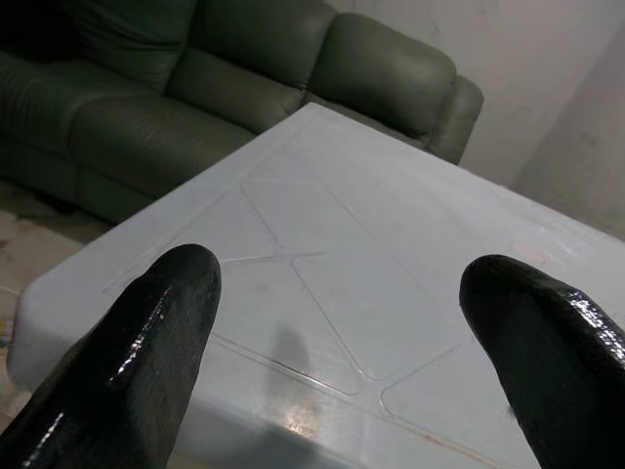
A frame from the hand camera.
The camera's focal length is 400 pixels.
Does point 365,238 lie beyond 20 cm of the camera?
Yep.
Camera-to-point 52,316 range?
17 cm.
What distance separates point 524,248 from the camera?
55 cm.
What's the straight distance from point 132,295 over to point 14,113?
118 cm.
